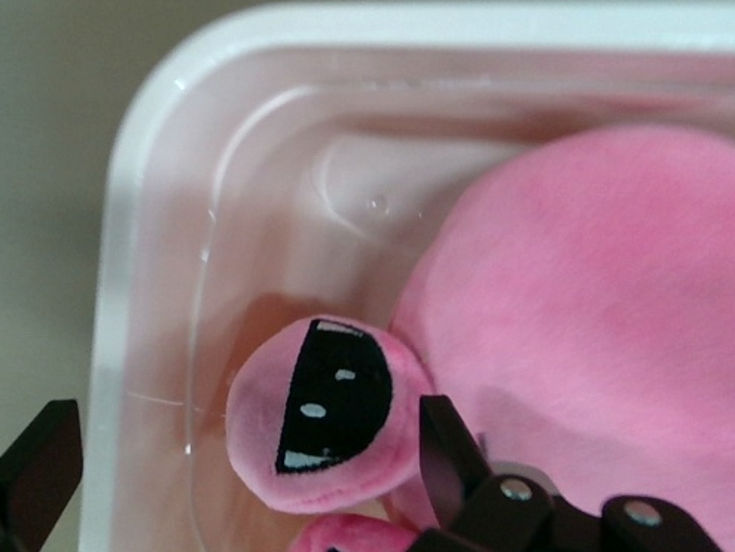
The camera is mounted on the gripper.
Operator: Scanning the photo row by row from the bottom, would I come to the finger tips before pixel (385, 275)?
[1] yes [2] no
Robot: [1]
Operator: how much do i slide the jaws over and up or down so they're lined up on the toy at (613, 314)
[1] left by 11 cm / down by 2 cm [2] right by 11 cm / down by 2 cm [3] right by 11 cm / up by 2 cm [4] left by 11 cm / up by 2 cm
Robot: [3]
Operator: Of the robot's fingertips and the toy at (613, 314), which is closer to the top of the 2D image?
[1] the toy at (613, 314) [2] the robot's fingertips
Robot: [1]
